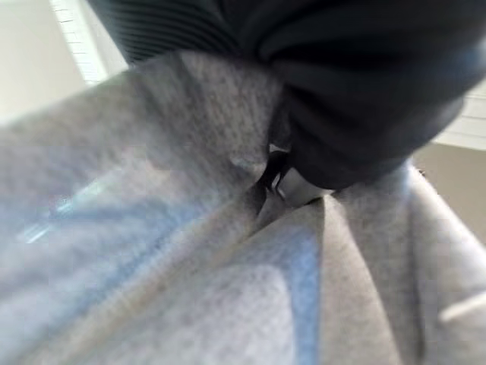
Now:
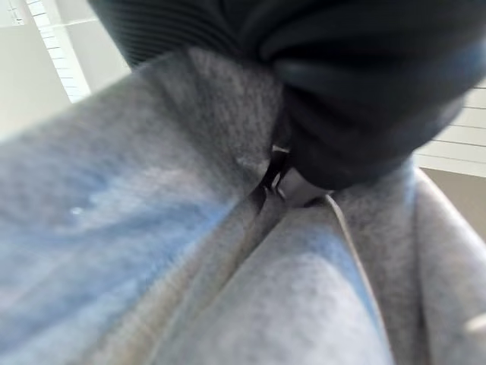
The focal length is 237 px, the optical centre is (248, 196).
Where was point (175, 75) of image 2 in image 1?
moved
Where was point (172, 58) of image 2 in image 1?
moved
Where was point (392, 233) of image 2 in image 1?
moved
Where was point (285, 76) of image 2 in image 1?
on the gripper
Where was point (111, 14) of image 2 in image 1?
on the gripper
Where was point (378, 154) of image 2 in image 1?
on the gripper
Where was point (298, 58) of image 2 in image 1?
on the gripper
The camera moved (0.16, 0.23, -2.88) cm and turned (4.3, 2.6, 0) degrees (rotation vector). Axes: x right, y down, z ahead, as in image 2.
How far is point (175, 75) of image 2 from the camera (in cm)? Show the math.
In image 1: it moved, so can't triangulate
Estimated depth ≈ 7.1 cm
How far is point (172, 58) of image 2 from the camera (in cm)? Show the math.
In image 1: it moved, so can't triangulate
Estimated depth ≈ 6.9 cm
